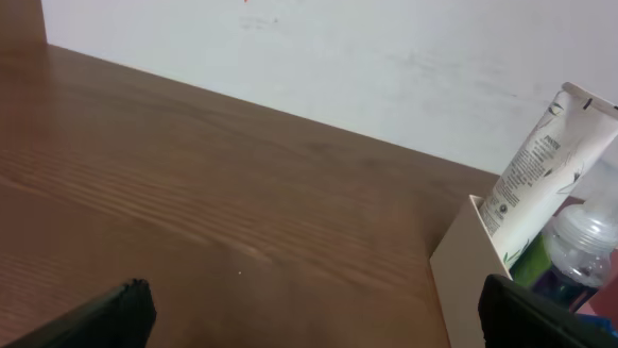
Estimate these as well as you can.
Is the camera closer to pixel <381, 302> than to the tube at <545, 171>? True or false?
false
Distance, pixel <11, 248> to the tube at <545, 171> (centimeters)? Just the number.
42.0
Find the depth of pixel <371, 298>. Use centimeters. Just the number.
31.5
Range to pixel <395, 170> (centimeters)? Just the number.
53.9
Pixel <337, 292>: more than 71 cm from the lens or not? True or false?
false
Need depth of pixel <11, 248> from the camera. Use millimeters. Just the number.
266
